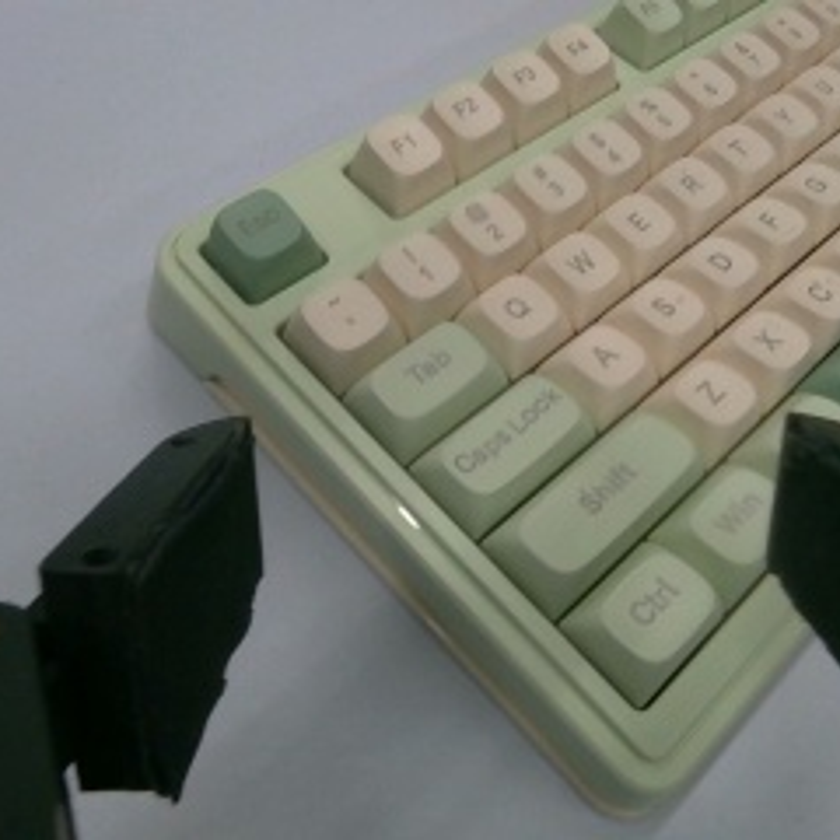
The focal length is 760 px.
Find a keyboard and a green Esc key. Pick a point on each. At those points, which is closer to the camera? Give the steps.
Keyboard: at (750, 211), depth ≈ 17.0 cm
Green Esc key: at (264, 253), depth ≈ 14.8 cm
Compare the depths: 14.8 < 17.0
Closer to the camera: green Esc key
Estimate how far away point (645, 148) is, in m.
0.18
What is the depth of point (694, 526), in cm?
13.0
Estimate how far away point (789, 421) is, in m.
0.09
